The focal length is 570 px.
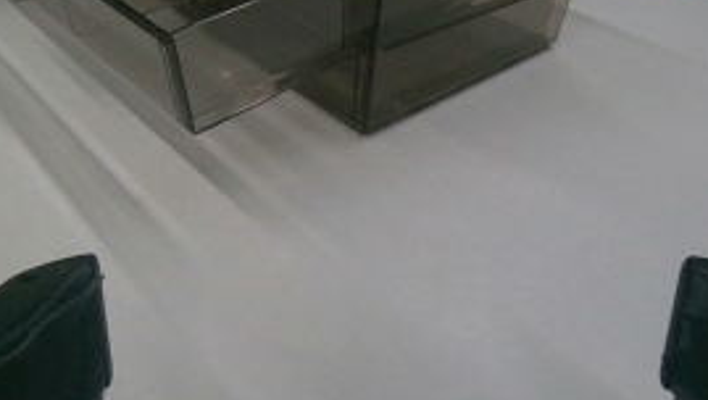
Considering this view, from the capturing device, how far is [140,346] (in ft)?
0.475

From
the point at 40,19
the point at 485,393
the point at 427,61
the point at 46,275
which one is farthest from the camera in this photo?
the point at 40,19

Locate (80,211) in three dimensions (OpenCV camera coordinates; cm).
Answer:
(-8.9, 0.4, 18.2)

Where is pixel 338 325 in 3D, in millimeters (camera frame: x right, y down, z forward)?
(-4, 35, 156)

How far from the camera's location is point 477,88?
0.865 feet

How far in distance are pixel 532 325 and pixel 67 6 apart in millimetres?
187

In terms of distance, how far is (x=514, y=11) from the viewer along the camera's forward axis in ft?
0.844

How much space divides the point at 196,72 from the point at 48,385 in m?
0.106

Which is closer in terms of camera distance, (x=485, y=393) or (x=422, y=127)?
(x=485, y=393)

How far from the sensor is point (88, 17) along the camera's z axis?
0.185 m

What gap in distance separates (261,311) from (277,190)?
5.3cm

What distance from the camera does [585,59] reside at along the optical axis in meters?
0.292

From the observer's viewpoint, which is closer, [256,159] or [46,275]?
[46,275]

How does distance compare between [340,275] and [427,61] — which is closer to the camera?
[340,275]

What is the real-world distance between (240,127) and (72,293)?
15.7 centimetres

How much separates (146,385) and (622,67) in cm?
26.3

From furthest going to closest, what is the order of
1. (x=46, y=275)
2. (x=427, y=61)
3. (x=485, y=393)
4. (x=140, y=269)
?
(x=427, y=61)
(x=140, y=269)
(x=485, y=393)
(x=46, y=275)

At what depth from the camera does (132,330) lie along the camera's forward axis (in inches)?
5.85

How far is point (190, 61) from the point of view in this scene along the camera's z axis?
0.503ft

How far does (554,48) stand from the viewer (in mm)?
300

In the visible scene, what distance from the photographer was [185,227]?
18.0 cm

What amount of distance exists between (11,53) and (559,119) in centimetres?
24.4

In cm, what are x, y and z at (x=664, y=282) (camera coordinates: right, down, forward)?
(9.6, 2.6, 17.9)
